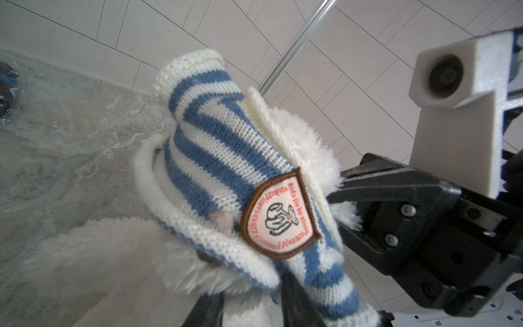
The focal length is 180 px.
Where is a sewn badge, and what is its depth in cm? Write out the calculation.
Position in the image: (278, 229)
Endpoints: (264, 182), (288, 257)
Span in the image = √((288 − 264)² + (257 − 182)²) = 79 px
True span ≈ 3.3 cm
Distance = focal length × true span / span in the image = 180 × 3.3 / 79 = 7.5 cm
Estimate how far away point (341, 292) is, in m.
0.10
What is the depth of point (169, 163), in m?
0.09
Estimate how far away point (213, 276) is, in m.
0.08
